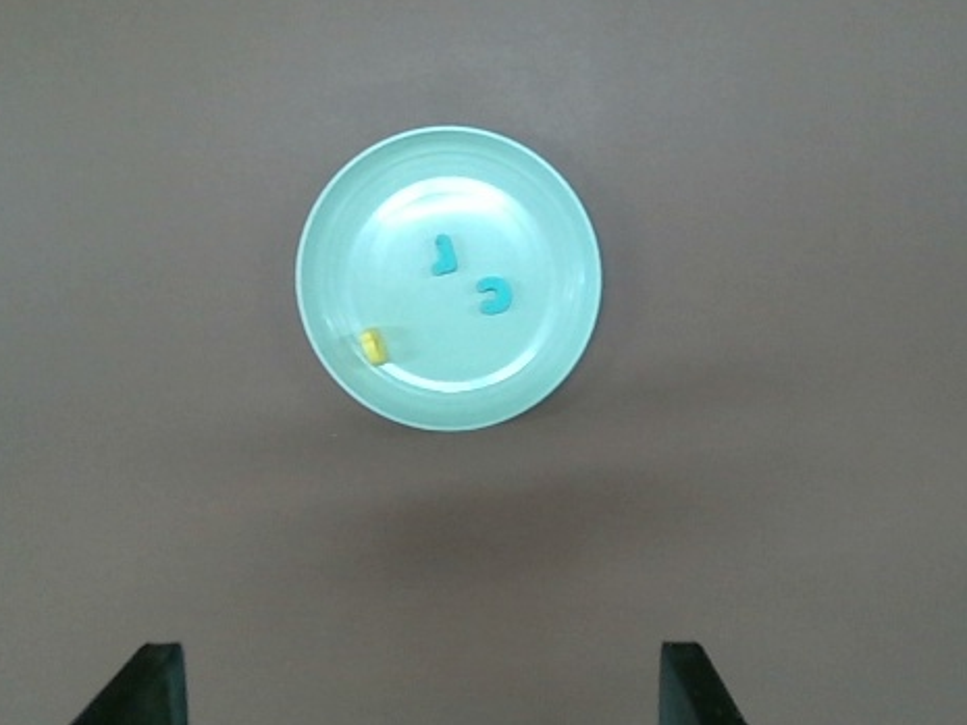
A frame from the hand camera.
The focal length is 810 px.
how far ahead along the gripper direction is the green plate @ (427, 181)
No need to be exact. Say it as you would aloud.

thirty-eight centimetres

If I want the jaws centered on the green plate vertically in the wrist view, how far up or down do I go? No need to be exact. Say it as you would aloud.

fourteen centimetres up

